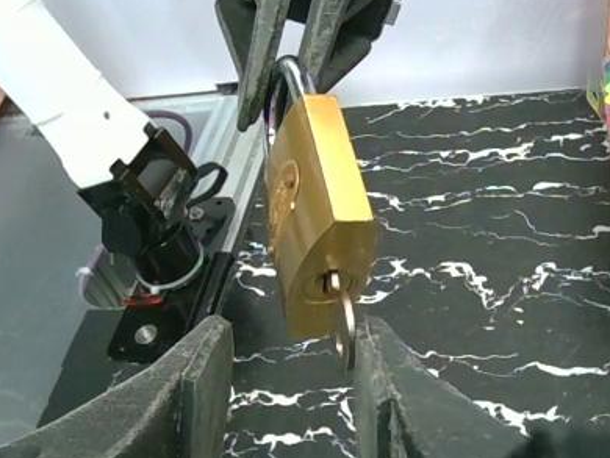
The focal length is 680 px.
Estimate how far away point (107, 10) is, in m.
0.804
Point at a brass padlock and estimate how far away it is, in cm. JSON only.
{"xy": [321, 218], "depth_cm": 14.0}
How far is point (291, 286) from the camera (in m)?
0.154
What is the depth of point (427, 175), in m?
0.664
